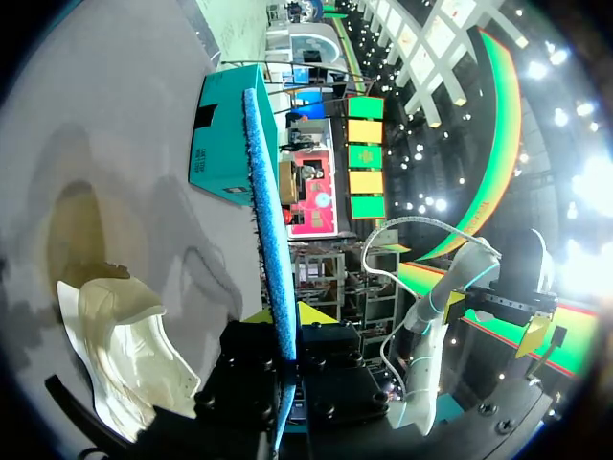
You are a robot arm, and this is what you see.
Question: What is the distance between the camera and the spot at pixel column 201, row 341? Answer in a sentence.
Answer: I'd say 35.2 cm.

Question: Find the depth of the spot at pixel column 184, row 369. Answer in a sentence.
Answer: It's about 14.8 cm away.

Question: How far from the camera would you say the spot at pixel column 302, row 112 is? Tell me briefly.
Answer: Estimated at 598.4 cm.

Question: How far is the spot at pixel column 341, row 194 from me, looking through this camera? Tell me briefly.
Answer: Around 640.0 cm.

